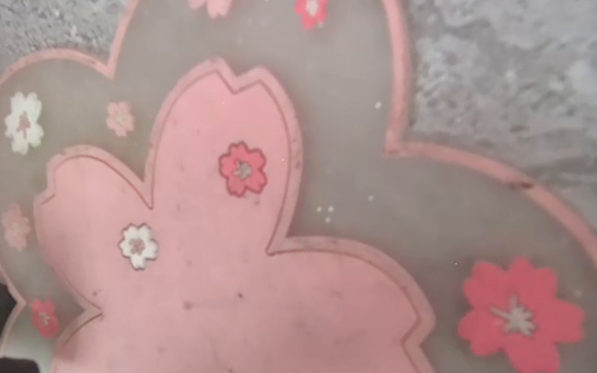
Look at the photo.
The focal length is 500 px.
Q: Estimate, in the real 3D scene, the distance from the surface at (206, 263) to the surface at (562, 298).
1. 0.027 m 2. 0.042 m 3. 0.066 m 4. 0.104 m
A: 3.
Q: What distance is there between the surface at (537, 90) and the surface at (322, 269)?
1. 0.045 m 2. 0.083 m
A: 1.
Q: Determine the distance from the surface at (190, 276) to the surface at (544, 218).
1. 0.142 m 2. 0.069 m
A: 2.
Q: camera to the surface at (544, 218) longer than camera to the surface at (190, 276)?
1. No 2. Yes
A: 1.
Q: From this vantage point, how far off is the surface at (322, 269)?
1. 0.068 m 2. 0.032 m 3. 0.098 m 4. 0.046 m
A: 3.
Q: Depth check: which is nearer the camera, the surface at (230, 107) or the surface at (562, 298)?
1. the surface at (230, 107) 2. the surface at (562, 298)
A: 2.
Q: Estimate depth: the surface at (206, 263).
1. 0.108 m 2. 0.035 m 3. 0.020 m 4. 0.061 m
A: 1.
